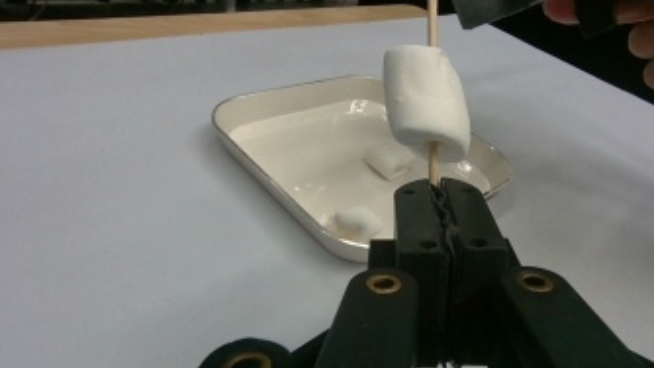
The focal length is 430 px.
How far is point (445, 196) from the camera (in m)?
0.101
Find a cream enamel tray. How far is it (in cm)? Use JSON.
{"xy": [300, 130], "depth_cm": 28.5}
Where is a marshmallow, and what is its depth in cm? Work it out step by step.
Position in the image: (388, 157)
Endpoints: (371, 147), (406, 169)
Apparent size = sqrt((406 - 371)^2 + (169 - 147)^2) = 41 px
Physical size ≈ 2.8 cm
Distance = focal length * physical size / apparent size = 430 * 2.8 / 41 = 29.4 cm
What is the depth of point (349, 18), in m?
0.514
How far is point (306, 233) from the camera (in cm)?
21.8
